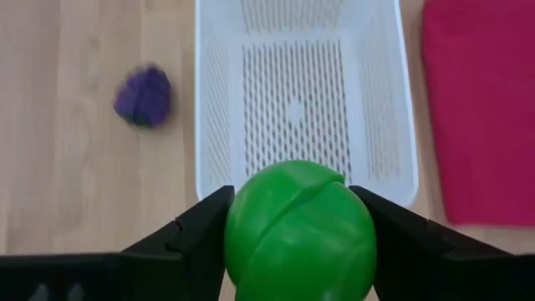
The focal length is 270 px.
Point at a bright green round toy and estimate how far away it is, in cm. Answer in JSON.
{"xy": [302, 247], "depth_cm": 6.6}
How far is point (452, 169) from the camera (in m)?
0.239
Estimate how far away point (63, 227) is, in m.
0.263
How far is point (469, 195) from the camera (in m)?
0.233
